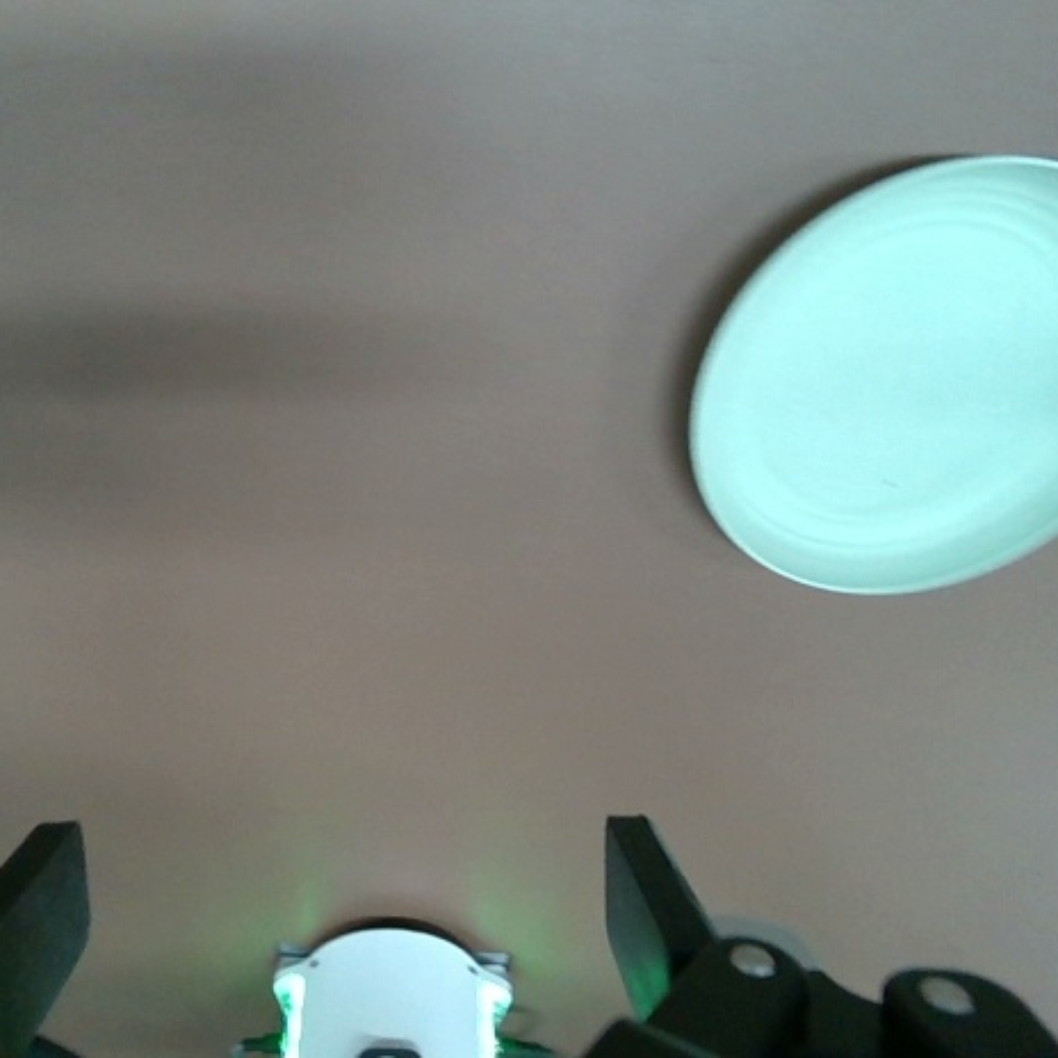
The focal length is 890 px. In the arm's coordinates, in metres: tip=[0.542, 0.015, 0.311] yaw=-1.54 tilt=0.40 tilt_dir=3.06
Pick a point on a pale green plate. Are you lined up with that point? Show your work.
Pale green plate: pixel (913, 386)
Where the gripper would land: (406, 322)
Error right in the picture ~ 0.257 m
Error up in the picture ~ -0.033 m
Picture right, in the arm's axes = (cos(yaw), sin(yaw)) = (cos(-1.54), sin(-1.54)) = (0.031, -1.000)
Picture up, in the arm's axes = (-sin(yaw), cos(yaw)) = (1.000, 0.031)
Move = error right * picture right + error up * picture up = 0.257 * (0.031, -1.000) + (-0.033) * (1.000, 0.031) = (-0.025, -0.258) m
Target = tip + move = (0.542, 0.015) + (-0.025, -0.258) = (0.517, -0.243) m
Length of the move = sqrt((-0.025)**2 + (-0.258)**2) = 0.259 m
Lined up (within 0.02 m)? 0.259 >= 0.02, so no
